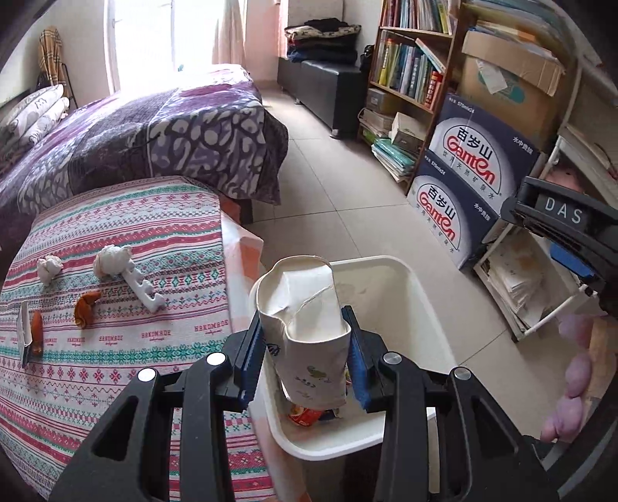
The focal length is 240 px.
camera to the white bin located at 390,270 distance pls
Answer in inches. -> about 12.9 inches
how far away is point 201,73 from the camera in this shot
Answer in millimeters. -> about 920 millimeters
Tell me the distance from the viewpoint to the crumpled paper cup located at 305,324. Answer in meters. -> about 0.095 meters
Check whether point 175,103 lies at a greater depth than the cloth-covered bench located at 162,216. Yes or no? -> yes
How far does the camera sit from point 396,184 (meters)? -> about 0.932 meters
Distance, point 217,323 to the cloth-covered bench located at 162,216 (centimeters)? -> about 21.5 centimeters
